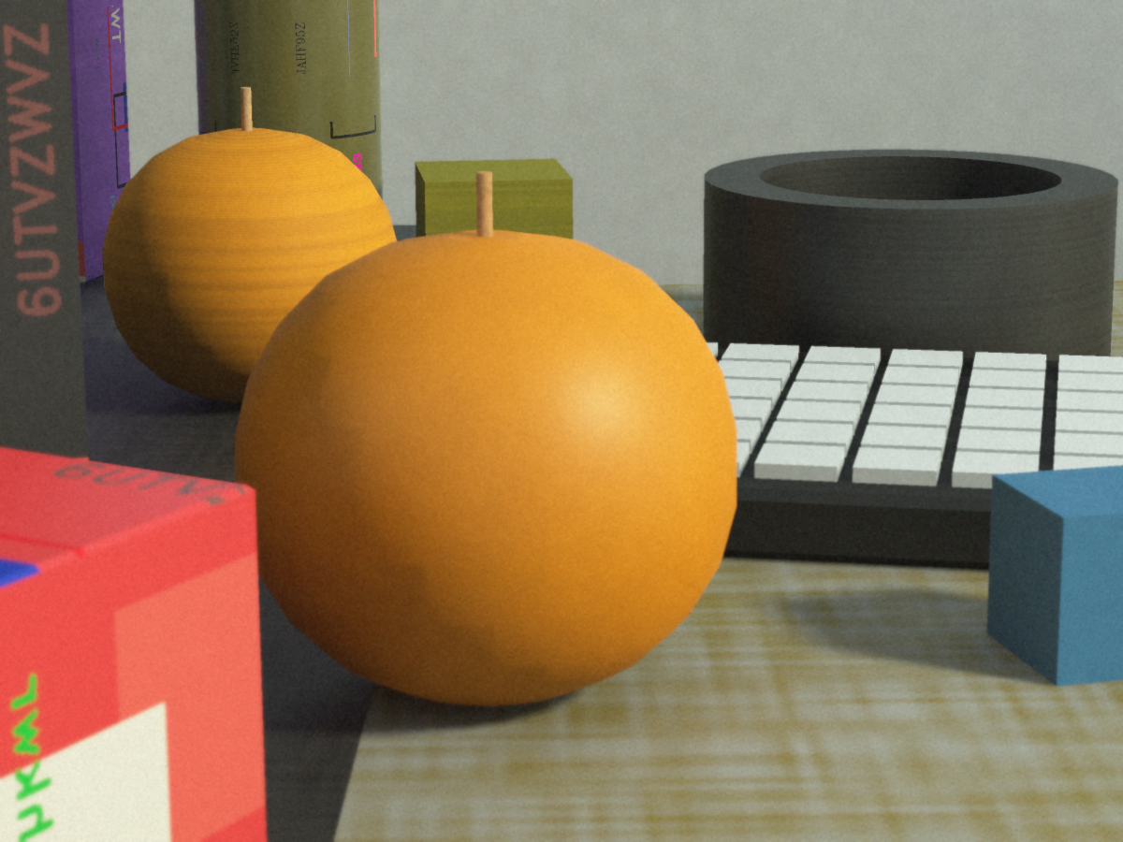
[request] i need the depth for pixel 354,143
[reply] Approximately 74.9 cm.
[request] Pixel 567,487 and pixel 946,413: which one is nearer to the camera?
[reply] Pixel 567,487.
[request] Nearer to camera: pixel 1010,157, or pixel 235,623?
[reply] Pixel 235,623.
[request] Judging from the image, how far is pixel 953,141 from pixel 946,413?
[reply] Approximately 338.3 cm.
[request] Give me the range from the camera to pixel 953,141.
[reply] Approximately 388.1 cm.
